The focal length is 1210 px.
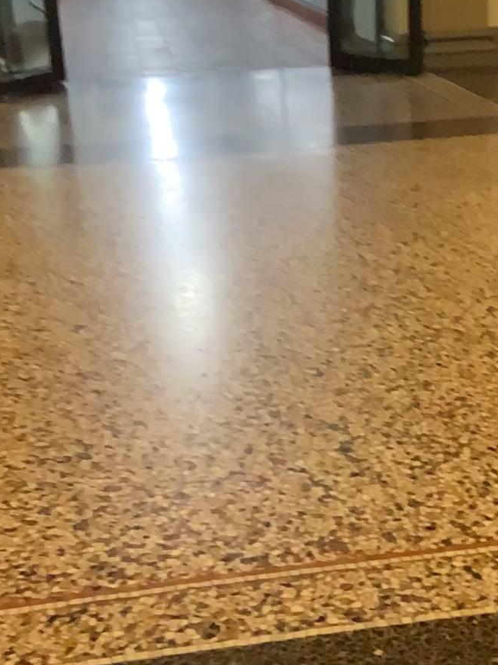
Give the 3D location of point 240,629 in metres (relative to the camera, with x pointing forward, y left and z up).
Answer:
(1.72, 0.01, -0.41)

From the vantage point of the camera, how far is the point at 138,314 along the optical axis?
3146 millimetres

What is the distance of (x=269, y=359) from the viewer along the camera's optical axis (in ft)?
9.06

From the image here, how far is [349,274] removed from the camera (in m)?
3.36

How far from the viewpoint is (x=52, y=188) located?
15.2ft

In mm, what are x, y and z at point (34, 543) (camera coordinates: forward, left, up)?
(2009, 342, -338)

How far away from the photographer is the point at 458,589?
5.87ft

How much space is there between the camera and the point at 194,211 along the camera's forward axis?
13.7 ft

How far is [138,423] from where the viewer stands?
2462 mm

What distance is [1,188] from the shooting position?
4.70m

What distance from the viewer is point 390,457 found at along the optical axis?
223 centimetres
